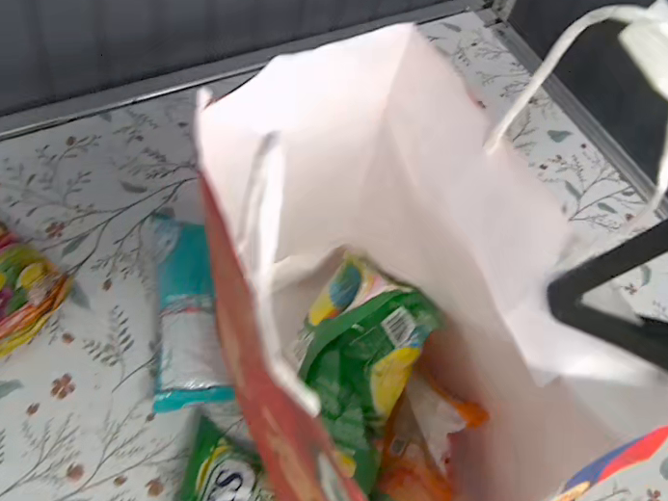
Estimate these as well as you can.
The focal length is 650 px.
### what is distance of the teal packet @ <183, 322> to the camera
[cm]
50.9

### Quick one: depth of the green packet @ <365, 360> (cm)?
40.2

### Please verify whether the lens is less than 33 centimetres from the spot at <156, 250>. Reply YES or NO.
NO

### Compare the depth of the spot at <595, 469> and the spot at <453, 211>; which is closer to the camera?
spot at <595, 469>

